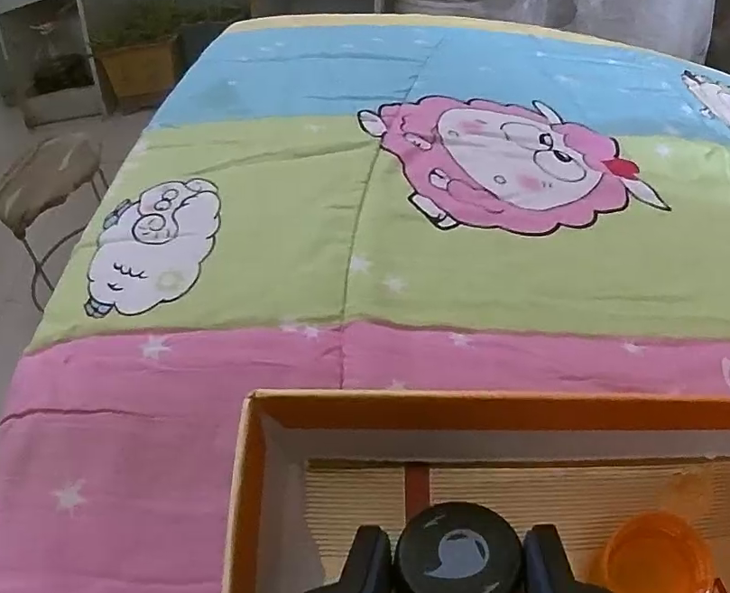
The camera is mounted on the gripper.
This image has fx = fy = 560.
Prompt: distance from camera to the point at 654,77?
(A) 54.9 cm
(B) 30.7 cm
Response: (B) 30.7 cm

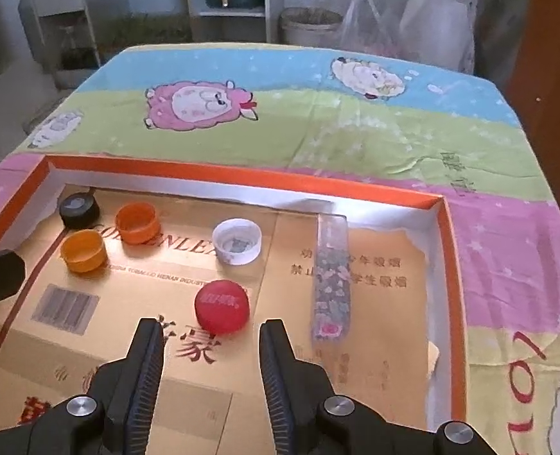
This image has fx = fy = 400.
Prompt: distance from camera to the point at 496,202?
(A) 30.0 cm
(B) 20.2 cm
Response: (A) 30.0 cm

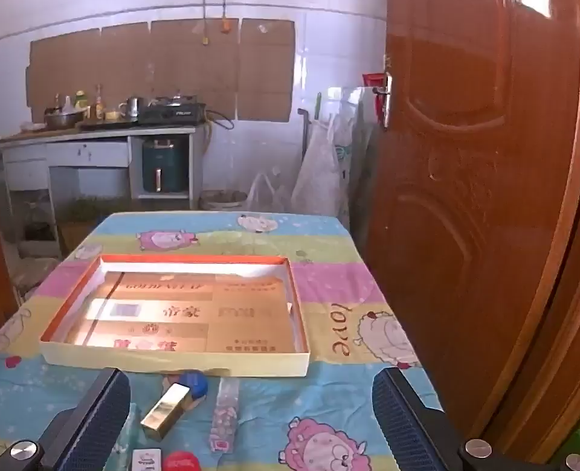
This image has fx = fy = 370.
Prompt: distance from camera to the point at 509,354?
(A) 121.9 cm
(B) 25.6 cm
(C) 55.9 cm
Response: (C) 55.9 cm

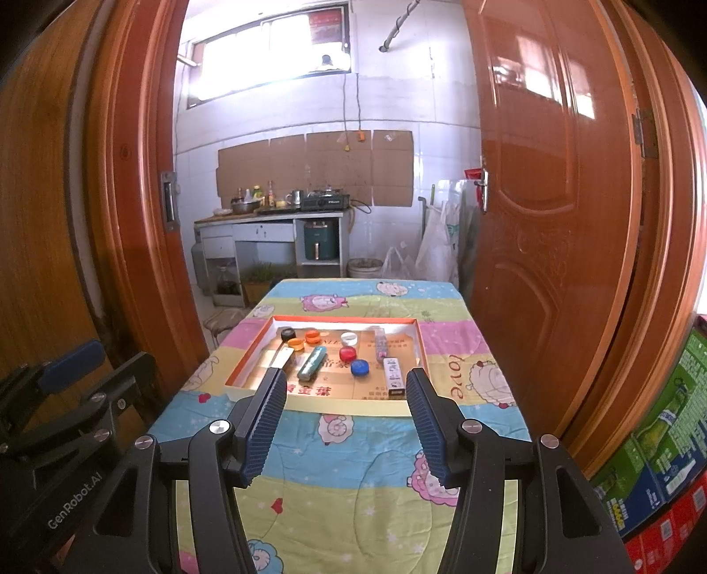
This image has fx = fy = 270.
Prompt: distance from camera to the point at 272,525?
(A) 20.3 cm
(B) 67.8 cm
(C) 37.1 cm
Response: (A) 20.3 cm

